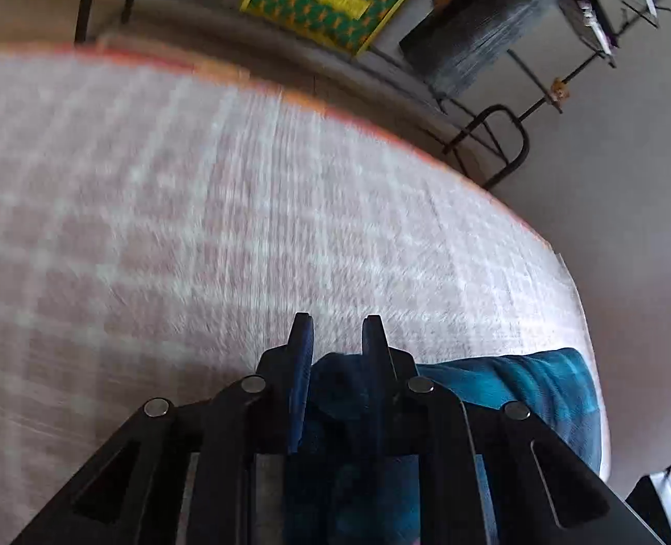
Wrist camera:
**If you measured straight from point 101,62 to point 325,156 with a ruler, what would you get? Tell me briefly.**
A straight line from point 101,62 to point 325,156 would be 274 mm long.

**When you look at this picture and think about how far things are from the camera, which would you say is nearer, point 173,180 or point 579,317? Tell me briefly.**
Looking at point 173,180 and point 579,317, the camera sits closer to point 173,180.

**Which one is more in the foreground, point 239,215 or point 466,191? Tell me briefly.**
Of the two, point 239,215 and point 466,191, the one nearest the camera is point 239,215.

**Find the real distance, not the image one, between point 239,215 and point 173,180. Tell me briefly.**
Taking depth into account, point 239,215 and point 173,180 are 58 mm apart.

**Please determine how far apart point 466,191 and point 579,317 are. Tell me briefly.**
In the real scene, point 466,191 and point 579,317 are separated by 479 mm, point to point.

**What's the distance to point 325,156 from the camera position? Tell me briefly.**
The camera sees point 325,156 at a depth of 303 mm.

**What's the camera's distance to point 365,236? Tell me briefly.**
Point 365,236 appears at a camera distance of 279 mm.

